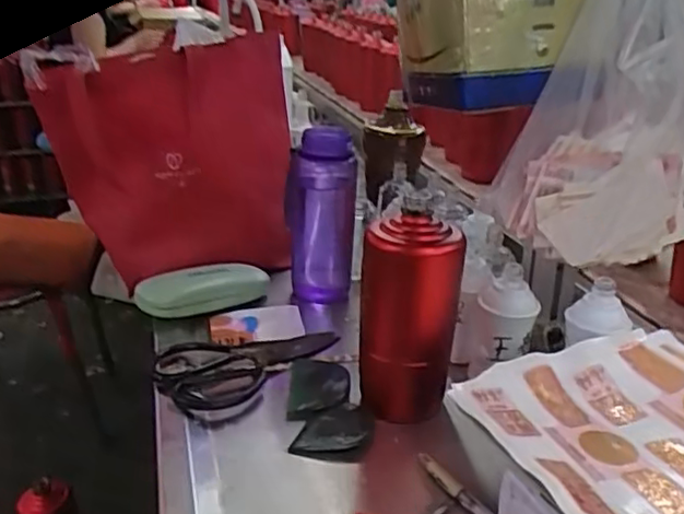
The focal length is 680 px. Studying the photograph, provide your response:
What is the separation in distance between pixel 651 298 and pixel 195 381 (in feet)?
1.732

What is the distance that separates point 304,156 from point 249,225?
12.9 centimetres

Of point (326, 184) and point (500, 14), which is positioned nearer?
point (500, 14)

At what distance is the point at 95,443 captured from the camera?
4.859 ft

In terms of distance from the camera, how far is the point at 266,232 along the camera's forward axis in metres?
0.819

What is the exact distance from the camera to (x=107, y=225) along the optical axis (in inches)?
30.89

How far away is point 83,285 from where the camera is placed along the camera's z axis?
164.0cm

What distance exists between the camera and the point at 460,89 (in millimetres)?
553

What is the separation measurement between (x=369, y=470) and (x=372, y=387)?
0.262 feet

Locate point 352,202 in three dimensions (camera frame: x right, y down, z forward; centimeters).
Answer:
(1.2, -6.2, 78.3)

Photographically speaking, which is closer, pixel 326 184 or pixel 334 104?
pixel 326 184

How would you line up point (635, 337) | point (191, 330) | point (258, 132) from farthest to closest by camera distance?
point (258, 132)
point (191, 330)
point (635, 337)

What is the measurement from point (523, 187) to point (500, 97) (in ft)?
0.251

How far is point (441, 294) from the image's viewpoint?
1.888 ft

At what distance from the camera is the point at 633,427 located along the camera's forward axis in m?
0.519

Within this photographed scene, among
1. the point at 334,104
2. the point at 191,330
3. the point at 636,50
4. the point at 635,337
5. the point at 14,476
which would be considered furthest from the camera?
the point at 334,104

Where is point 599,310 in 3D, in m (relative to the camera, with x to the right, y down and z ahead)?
(0.224, 0.046, 0.596)

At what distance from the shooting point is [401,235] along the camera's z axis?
54.5 cm

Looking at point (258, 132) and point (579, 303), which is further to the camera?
point (258, 132)

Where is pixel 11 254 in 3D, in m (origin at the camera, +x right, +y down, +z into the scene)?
(-0.679, -0.006, 1.406)

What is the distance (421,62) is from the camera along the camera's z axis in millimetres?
561

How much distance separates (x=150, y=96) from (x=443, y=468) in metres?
0.482

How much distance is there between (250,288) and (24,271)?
32.34 inches
